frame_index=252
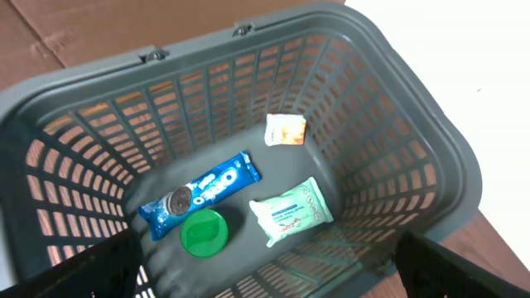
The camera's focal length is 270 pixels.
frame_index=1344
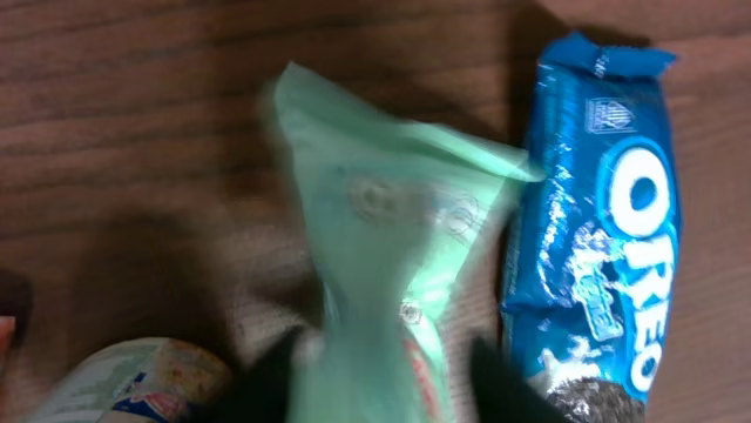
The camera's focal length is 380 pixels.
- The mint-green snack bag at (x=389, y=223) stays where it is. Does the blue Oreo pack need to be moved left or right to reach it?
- Left.
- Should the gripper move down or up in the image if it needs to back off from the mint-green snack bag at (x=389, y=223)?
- Down.
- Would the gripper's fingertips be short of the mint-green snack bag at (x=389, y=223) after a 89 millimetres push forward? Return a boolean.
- False
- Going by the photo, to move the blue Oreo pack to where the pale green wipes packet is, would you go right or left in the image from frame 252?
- Right.
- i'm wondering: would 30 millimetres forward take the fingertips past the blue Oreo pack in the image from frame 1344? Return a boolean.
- False
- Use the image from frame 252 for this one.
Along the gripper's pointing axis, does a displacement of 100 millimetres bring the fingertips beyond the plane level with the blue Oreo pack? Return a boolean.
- False
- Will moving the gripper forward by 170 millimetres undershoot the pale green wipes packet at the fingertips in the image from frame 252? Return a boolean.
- True
